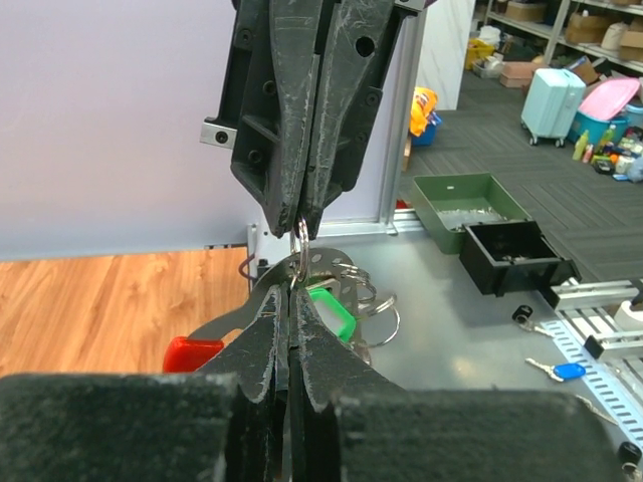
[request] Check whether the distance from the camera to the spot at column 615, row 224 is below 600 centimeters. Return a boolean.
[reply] true
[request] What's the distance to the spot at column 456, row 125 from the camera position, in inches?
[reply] 151.7 inches from the camera.
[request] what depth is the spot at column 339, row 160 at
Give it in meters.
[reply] It's 0.204 meters away.
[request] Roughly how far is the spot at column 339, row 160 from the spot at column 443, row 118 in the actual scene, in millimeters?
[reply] Approximately 4023 millimeters.
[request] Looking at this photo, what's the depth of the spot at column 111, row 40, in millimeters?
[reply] The spot at column 111, row 40 sits about 671 millimeters away.
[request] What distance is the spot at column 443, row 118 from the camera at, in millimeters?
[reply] Its depth is about 3939 millimeters.
